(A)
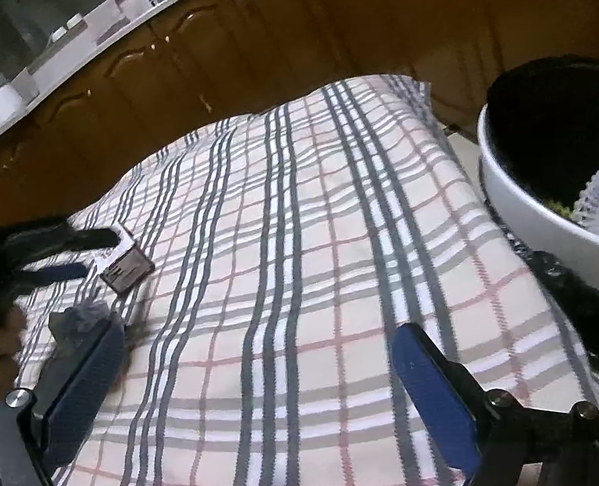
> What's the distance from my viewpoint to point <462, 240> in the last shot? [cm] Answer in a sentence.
Point <462, 240> in the last shot lies at roughly 17.3 cm from the camera.
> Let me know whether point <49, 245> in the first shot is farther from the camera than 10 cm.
Yes
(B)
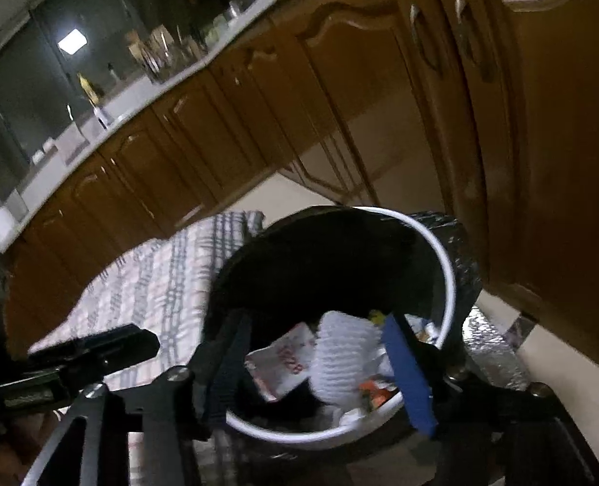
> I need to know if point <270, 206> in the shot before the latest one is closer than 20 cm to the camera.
No
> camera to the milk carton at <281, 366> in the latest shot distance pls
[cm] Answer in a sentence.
The milk carton at <281, 366> in the latest shot appears at a camera distance of 24.4 cm.
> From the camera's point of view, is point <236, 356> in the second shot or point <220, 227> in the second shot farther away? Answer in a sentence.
Seen from the camera, of point <220, 227> in the second shot and point <236, 356> in the second shot the further one is point <220, 227> in the second shot.
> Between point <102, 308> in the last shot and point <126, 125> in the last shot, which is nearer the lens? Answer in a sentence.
Of point <126, 125> in the last shot and point <102, 308> in the last shot, nearest the camera position is point <102, 308> in the last shot.
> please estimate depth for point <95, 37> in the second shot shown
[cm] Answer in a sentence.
Point <95, 37> in the second shot shown has a depth from the camera of 135.7 cm.
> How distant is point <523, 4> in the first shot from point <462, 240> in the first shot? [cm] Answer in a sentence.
The direct distance between point <462, 240> in the first shot and point <523, 4> in the first shot works out to 58.1 cm.
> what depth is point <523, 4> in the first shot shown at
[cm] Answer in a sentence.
As far as I can tell, point <523, 4> in the first shot shown is 42.9 cm from the camera.
